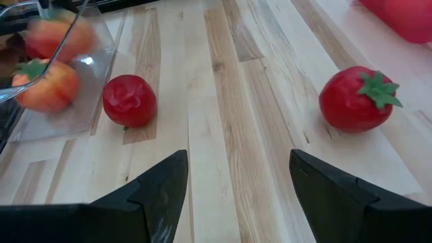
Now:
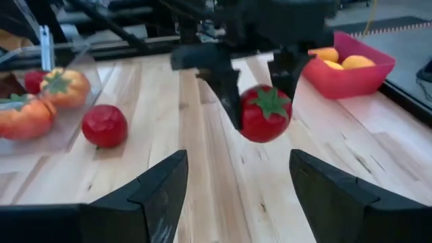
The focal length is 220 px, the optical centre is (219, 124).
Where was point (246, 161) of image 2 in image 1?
[312, 139]
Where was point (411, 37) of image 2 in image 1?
out of view
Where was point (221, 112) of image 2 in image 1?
[268, 72]
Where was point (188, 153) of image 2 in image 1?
[235, 131]
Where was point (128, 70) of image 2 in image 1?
[142, 20]
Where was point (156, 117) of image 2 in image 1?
[188, 82]
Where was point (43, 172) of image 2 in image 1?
[72, 160]
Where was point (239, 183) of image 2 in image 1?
hidden
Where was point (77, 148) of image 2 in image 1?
[104, 129]
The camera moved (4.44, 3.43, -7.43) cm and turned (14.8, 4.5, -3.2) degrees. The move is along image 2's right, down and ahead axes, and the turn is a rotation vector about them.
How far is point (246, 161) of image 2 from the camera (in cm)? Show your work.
Match in image 1: (312, 139)
Lens distortion: small
With the camera's turn undone = (312, 139) rotated by (-14.8, -4.5, 3.2) degrees = (294, 202)
Shift in x = 294 − 246 = 48 px
Pixels from centre = 294 − 219 = 75 px
Depth = (focal length × move right − pixels from centre × move ahead) / shift = (220 × 4.44 − 75 × (-7.43)) / 48 = (976.8 − (-557.25)) / 48 = 1534.05 / 48 = 32.0 cm
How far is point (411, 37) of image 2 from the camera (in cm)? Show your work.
Match in image 1: out of view, so can't triangulate
Depth ≈ 287.1 cm
